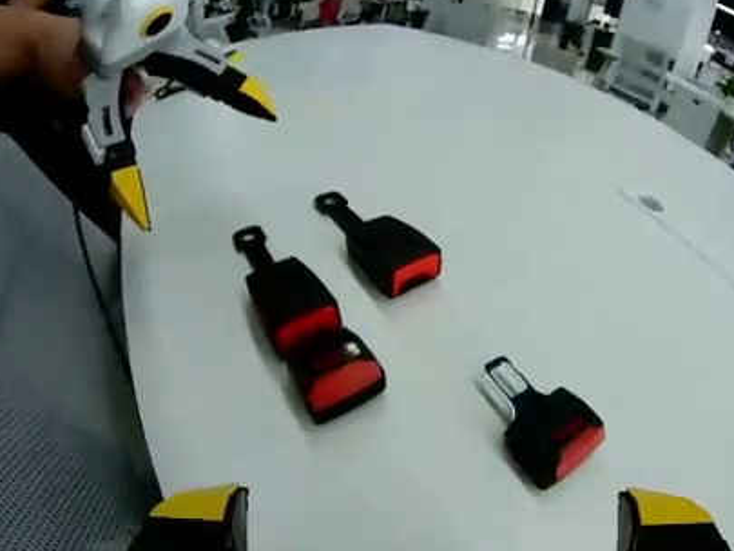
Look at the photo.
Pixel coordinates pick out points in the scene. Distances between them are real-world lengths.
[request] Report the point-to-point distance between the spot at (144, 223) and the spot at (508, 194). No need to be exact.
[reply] about 37 centimeters
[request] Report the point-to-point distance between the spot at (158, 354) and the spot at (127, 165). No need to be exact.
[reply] about 14 centimeters
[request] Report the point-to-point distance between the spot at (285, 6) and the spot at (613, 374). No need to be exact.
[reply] about 572 centimeters
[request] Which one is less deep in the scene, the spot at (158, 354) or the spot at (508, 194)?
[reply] the spot at (158, 354)
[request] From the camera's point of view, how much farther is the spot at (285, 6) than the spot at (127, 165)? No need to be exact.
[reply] about 406 centimeters
